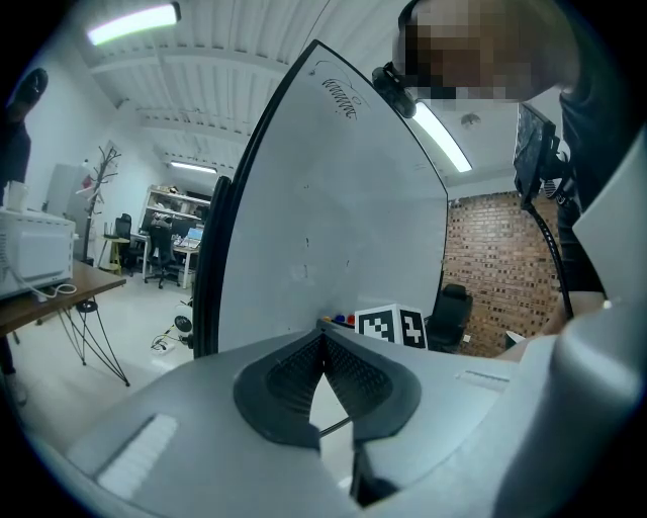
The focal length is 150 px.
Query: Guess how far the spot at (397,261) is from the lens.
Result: 50.1 cm
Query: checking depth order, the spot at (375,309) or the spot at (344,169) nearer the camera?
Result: the spot at (375,309)
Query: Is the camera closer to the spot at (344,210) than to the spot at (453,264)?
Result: yes
